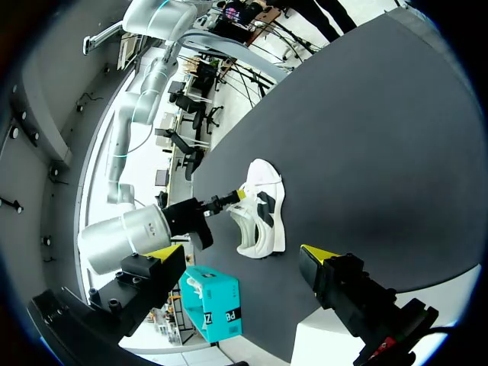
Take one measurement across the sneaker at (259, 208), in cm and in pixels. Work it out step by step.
Actual span: about 14.2 cm
Endpoints: (228, 208), (280, 208)
Apparent span = 280 - 228 = 52 px
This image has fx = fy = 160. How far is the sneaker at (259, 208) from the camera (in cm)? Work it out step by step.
Depth = focal length * actual span / apparent span = 160 * 14.2 / 52 = 43.7 cm
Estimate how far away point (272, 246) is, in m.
0.40
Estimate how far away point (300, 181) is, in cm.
40.1
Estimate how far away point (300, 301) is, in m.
0.32
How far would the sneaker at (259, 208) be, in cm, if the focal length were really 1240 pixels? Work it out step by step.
Depth = focal length * actual span / apparent span = 1240 * 14.2 / 52 = 338.6 cm
